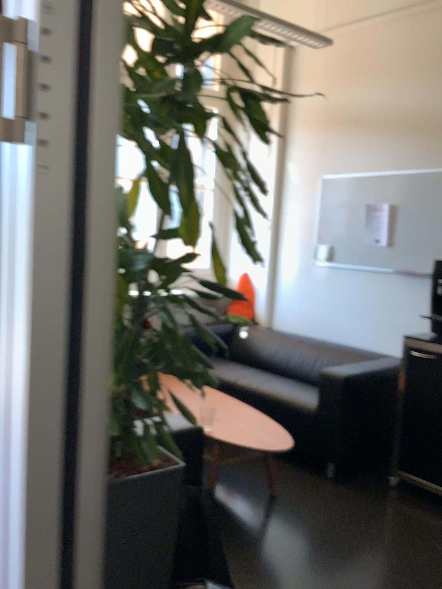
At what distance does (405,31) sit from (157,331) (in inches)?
132

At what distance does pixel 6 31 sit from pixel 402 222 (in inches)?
145

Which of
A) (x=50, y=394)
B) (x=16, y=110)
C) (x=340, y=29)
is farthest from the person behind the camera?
(x=340, y=29)

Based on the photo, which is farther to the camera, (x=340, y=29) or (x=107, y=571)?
(x=340, y=29)

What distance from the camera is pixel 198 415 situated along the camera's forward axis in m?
2.91

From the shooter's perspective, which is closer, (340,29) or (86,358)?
(86,358)

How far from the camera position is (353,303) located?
4257mm

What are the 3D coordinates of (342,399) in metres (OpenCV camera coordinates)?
(0.71, 0.62, 3.33)

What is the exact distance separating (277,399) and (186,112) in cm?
248

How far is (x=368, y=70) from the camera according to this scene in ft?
13.4

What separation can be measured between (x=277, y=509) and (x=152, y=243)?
1.83 metres

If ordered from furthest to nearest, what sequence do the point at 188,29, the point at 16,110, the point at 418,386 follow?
the point at 418,386, the point at 188,29, the point at 16,110

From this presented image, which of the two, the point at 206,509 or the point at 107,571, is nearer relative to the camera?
the point at 107,571

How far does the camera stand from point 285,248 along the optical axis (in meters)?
4.83

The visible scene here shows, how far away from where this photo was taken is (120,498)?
154cm

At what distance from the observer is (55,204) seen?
595mm

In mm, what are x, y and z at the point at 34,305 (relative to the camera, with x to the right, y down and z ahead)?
(-197, 12, 594)

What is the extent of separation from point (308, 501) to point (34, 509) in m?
2.70

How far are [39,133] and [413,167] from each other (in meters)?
3.65

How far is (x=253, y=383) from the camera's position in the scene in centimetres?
374

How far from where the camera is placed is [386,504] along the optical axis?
3.11 m

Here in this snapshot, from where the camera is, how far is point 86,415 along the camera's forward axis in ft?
2.11

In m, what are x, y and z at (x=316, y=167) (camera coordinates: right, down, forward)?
(0.76, -1.01, 4.50)
